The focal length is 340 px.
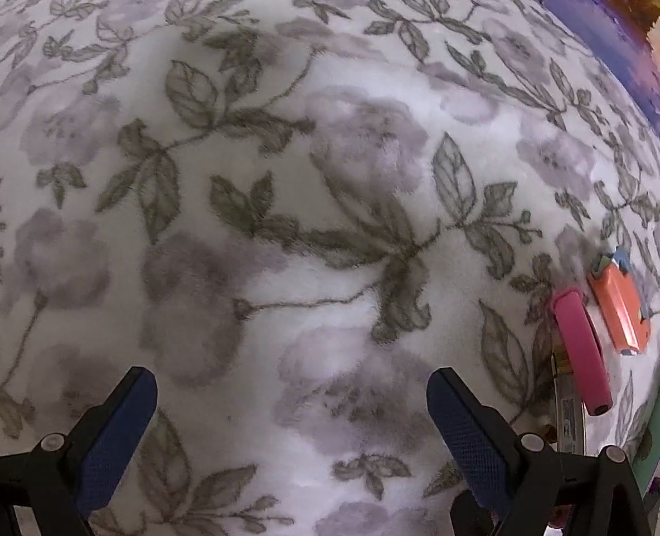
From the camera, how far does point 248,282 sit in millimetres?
139

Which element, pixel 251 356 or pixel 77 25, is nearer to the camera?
pixel 251 356

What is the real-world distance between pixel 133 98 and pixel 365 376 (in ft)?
0.600

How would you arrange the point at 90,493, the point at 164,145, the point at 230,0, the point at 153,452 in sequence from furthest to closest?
the point at 230,0
the point at 164,145
the point at 153,452
the point at 90,493

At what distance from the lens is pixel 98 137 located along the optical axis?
140 mm

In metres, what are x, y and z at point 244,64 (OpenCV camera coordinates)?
(-0.044, -0.112, 0.159)

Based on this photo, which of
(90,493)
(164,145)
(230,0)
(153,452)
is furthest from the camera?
(230,0)

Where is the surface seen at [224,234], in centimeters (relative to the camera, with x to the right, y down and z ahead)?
(-4.5, -1.5, 14.1)

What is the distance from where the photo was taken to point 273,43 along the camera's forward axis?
16.3 centimetres

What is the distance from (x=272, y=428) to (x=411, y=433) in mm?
61

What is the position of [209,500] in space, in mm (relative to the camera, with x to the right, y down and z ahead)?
(-49, 101, 117)

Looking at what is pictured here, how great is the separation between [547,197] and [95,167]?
25.3 centimetres

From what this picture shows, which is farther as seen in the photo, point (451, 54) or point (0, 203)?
point (451, 54)

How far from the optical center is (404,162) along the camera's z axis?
162mm

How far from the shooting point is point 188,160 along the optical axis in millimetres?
145

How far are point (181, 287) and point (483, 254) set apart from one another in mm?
142

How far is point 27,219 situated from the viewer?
0.409 ft

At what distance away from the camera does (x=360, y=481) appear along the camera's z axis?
130 mm

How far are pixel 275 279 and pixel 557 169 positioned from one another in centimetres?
19.3

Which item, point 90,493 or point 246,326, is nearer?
point 90,493

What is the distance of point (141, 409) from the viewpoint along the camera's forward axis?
3.50 inches

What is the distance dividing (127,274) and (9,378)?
9.2 cm

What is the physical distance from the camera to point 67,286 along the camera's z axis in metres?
0.124
